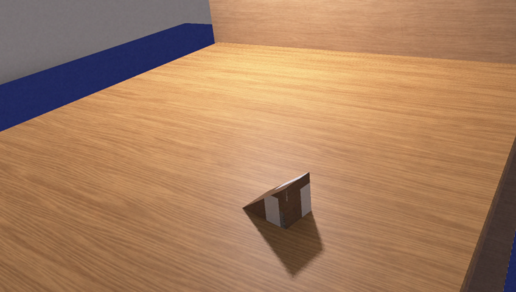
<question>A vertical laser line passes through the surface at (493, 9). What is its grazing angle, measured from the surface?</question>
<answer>0°</answer>
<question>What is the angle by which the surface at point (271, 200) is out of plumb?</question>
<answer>0°</answer>
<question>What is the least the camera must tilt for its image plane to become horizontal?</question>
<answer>63°</answer>
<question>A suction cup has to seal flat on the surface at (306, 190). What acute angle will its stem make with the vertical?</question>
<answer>90°</answer>
